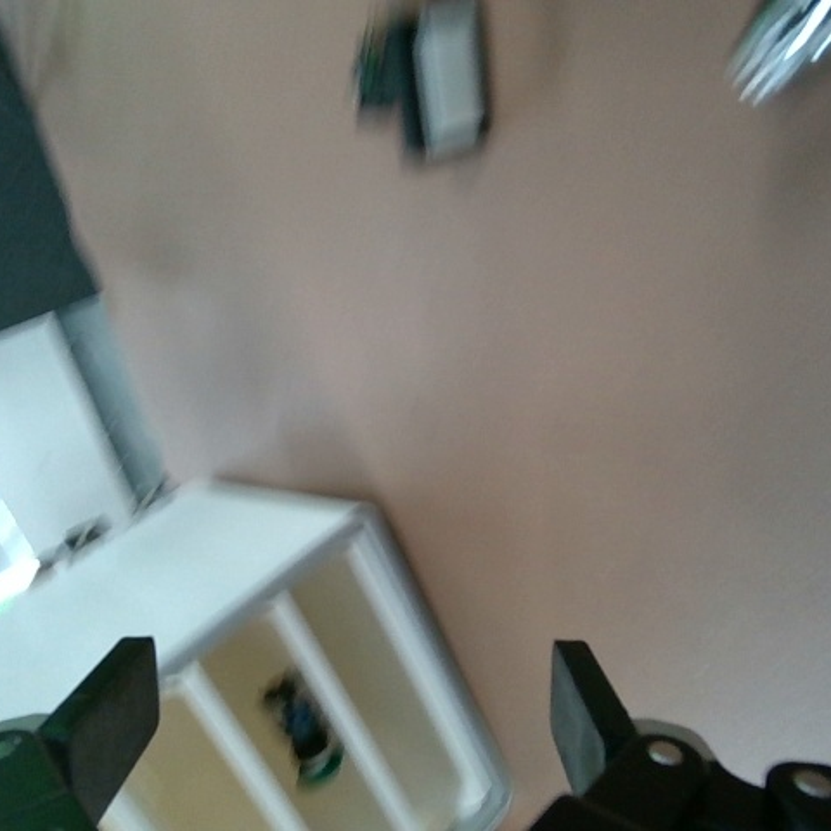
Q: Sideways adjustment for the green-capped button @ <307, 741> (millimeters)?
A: That's 58 millimeters left.
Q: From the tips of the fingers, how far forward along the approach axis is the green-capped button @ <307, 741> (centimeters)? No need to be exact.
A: Estimated 32 centimeters.
